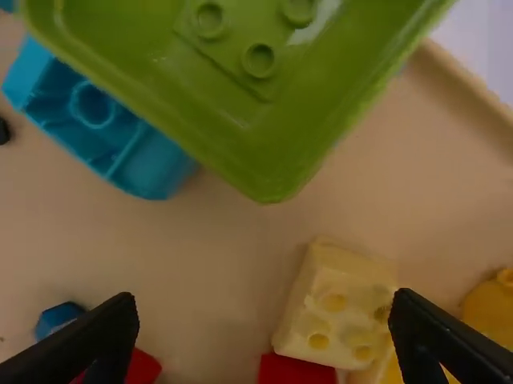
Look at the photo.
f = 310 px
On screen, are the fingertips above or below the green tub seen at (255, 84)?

below

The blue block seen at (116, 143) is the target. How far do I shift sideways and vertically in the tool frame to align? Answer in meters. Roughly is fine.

left: 0.05 m, up: 0.04 m

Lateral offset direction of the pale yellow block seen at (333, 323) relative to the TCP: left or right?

right

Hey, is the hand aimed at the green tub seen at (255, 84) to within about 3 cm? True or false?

false

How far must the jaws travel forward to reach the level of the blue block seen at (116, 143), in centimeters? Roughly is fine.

2 cm

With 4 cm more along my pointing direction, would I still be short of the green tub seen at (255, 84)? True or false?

false

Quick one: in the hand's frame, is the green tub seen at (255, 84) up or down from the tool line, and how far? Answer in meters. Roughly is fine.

up: 0.06 m

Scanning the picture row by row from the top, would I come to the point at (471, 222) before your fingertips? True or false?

true

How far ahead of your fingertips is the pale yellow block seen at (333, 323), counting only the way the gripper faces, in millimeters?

9 mm

